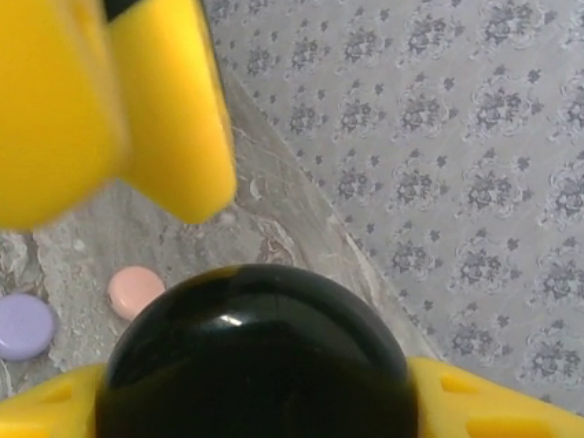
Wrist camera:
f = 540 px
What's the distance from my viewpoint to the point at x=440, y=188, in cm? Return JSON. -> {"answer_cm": 62.5}
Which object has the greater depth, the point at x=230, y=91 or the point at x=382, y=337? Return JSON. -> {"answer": "point at x=230, y=91"}
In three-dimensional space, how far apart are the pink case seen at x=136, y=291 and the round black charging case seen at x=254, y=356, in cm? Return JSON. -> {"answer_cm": 39.3}
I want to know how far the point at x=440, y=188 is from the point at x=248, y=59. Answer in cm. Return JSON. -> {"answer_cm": 34.4}
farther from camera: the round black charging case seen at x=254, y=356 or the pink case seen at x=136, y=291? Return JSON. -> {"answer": "pink case"}
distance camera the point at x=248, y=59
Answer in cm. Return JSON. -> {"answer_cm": 77.9}
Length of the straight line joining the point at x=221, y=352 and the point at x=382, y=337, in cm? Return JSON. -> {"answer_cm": 2.4}
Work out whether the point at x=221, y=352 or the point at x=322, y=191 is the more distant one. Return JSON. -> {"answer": "point at x=322, y=191"}
